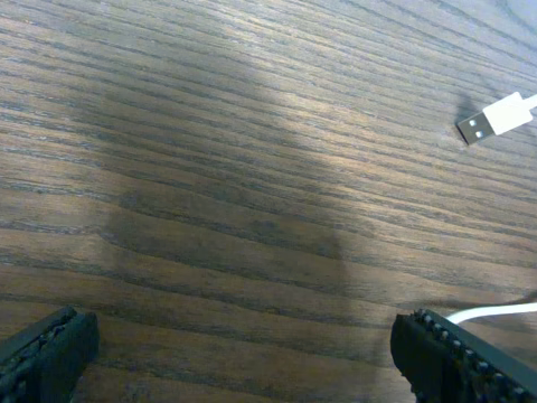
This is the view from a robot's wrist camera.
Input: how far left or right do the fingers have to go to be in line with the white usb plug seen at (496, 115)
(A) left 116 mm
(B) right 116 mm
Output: B
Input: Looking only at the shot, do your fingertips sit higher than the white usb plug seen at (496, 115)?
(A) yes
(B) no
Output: B
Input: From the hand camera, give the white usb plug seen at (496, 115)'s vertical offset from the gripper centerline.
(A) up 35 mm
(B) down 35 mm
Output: A
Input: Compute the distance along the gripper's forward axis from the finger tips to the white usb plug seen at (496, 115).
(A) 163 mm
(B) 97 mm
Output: B
